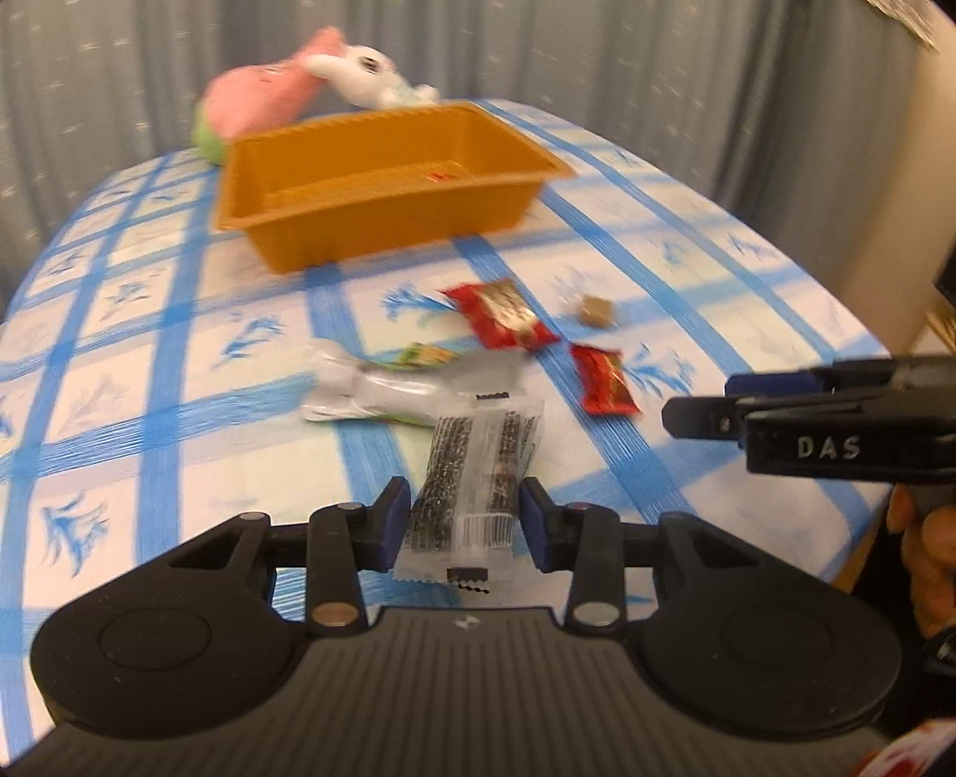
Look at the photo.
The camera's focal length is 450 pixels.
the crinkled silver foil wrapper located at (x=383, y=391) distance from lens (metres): 0.21
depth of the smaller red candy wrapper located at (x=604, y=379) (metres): 0.22
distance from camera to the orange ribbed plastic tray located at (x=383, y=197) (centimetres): 27
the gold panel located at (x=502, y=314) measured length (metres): 0.04
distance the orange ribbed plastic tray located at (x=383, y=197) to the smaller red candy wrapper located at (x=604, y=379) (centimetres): 18
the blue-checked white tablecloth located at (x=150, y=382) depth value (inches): 9
